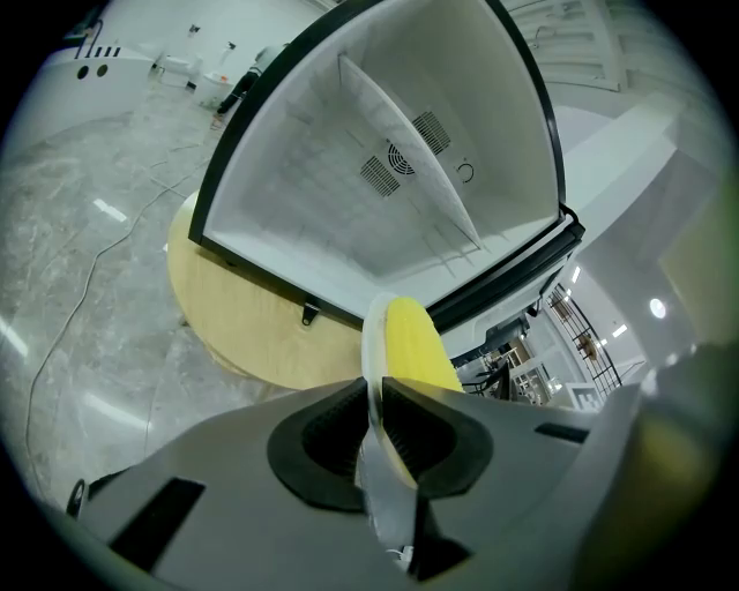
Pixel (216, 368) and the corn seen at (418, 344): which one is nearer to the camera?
The corn seen at (418, 344).
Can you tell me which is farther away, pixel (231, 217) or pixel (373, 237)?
Pixel (373, 237).
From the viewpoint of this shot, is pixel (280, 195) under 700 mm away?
Yes.
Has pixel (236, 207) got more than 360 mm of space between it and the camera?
No.
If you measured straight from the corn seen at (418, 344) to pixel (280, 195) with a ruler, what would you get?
390 mm.
